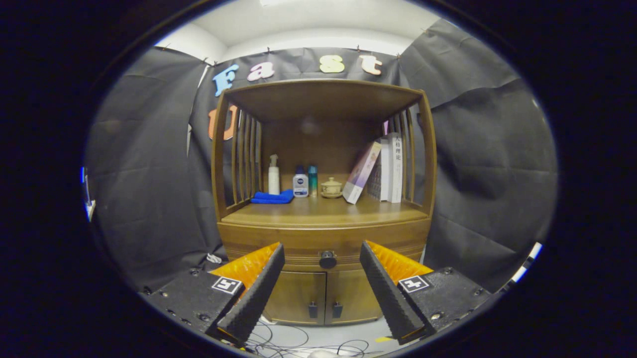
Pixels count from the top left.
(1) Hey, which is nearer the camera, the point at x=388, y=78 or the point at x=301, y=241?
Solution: Looks like the point at x=301, y=241.
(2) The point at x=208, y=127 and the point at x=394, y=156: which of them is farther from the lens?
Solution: I think the point at x=208, y=127.
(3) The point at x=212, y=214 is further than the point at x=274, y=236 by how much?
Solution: The gap is 63.3 cm.
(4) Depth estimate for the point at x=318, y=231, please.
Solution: The camera is 33.2 cm from the point at x=318, y=231.
